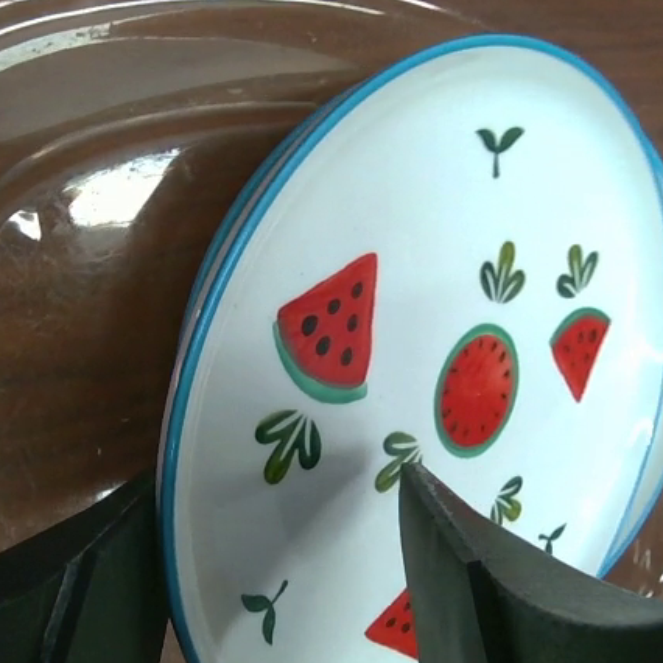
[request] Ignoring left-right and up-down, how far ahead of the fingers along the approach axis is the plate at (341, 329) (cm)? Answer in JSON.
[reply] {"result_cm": 2.7}
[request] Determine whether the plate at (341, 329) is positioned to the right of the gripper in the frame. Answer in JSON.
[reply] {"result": true}
